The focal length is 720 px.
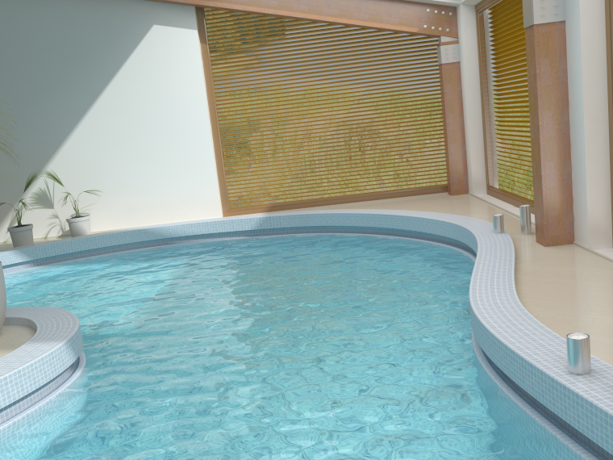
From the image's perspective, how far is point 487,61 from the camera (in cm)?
1169

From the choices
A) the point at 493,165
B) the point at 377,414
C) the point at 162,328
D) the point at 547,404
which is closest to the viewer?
the point at 547,404

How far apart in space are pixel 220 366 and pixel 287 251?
4787 millimetres

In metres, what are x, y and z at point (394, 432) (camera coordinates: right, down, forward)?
(0.51, 1.16, 4.10)

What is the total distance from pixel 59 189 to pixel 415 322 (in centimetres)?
859

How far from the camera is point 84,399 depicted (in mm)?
5127

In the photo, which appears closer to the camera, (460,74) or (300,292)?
(300,292)

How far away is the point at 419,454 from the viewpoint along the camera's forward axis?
3.80 metres

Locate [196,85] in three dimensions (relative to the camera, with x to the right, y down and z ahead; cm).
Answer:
(-191, -249, 1241)

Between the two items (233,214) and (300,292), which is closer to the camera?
(300,292)

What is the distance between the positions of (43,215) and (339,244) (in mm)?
5792

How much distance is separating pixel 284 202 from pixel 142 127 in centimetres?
288

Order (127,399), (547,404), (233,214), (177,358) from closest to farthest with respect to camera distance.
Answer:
(547,404) → (127,399) → (177,358) → (233,214)

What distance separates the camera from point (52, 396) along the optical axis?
5250mm

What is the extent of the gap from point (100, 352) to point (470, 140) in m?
7.64

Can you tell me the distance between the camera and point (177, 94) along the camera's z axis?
490 inches

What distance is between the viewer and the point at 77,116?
1250 centimetres

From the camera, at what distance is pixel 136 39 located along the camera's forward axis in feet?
40.4

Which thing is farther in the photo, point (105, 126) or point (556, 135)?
point (105, 126)

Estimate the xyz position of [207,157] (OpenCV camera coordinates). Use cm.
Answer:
(-174, -127, 1260)

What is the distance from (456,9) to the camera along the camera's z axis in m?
11.9

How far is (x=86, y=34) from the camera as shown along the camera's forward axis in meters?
12.3

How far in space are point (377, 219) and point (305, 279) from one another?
2.67 meters
